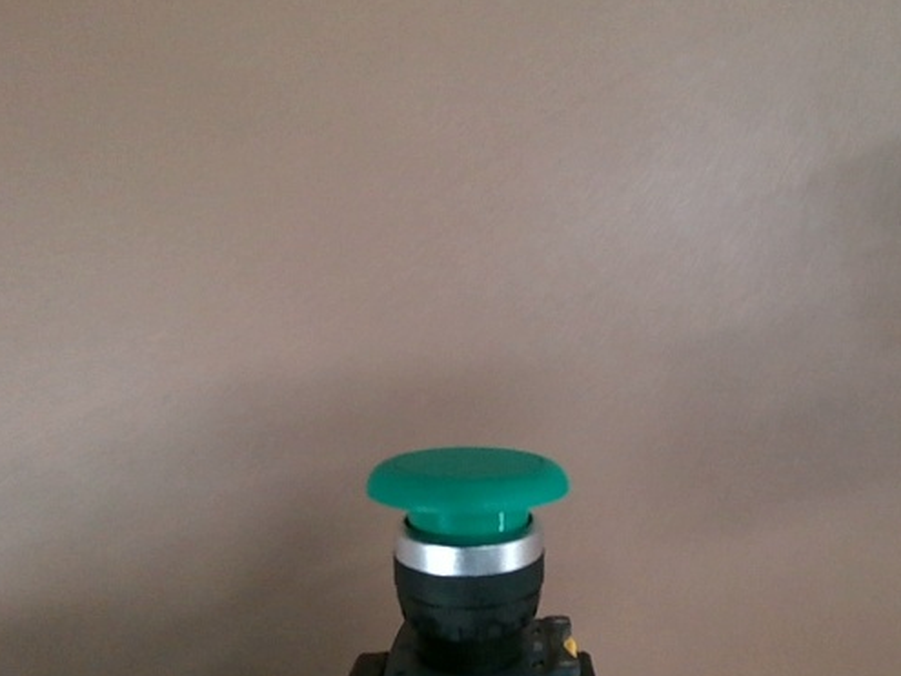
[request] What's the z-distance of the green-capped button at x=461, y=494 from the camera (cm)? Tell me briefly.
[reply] I'd say 12.5 centimeters.
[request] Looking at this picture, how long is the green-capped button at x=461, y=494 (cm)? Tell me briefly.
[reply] Around 3.6 centimeters, longest side.
